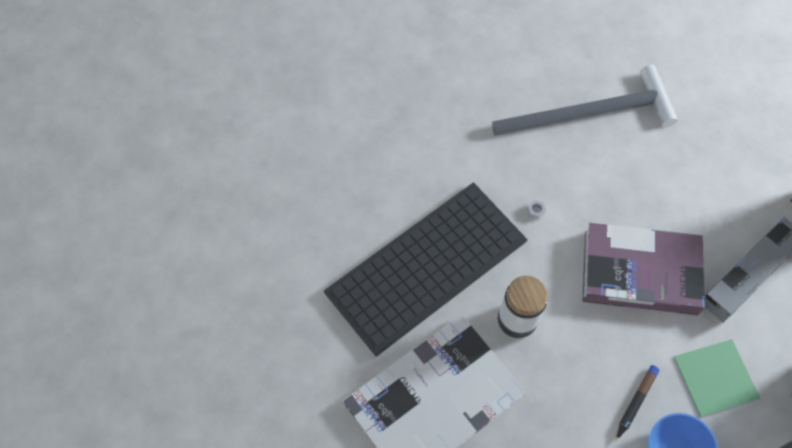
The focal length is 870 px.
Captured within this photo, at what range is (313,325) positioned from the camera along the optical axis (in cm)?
130.9

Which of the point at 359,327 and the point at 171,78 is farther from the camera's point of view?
the point at 171,78

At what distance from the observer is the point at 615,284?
1304 mm

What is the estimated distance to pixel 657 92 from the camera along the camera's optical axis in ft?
4.783

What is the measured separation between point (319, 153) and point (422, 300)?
1.022 feet

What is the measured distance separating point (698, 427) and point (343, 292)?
1.789 ft

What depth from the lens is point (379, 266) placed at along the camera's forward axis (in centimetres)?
133.2

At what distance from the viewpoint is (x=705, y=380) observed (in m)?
1.272

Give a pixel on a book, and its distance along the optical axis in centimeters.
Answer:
(643, 269), 131.5 centimeters

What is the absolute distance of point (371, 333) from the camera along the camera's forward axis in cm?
128.6

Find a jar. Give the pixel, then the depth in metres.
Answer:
(522, 306), 1.201 metres

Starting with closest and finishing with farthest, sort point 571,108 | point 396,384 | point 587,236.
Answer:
1. point 396,384
2. point 587,236
3. point 571,108

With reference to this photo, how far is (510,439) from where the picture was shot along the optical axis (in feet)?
4.062

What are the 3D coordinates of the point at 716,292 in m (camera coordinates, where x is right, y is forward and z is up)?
(0.478, 1.294, -0.102)

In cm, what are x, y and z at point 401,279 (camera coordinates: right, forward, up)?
(0.8, 132.6, -8.5)

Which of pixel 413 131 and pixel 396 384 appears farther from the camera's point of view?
pixel 413 131

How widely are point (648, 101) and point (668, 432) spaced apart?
0.551 metres

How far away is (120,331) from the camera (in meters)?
1.304

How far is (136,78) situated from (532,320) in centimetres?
79.5
